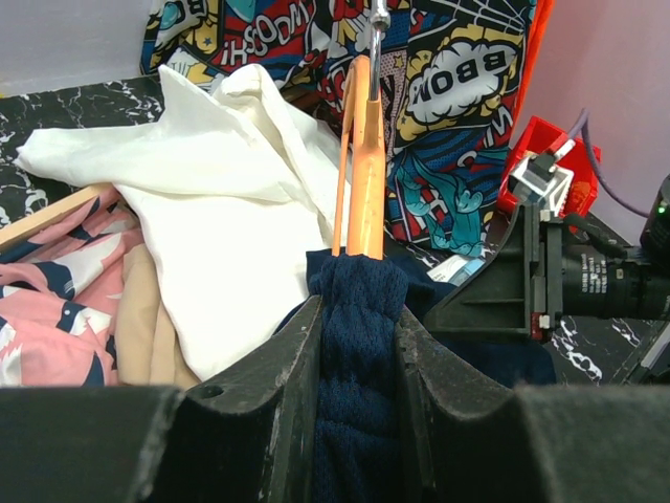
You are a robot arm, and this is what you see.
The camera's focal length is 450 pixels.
Could you estimate how far the spot at pixel (440, 440) is from the camera?
Answer: ~5.8 cm
Of the two, the spot at pixel (420, 148) and the spot at pixel (69, 269), which one is farther back?
Answer: the spot at pixel (420, 148)
Give an estimate of the distance between the spot at pixel (289, 454) and the spot at pixel (332, 157).
Answer: ~55.6 cm
Where along the depth axis is the spot at pixel (374, 415), counting from the camera?
Answer: ~10.6 cm
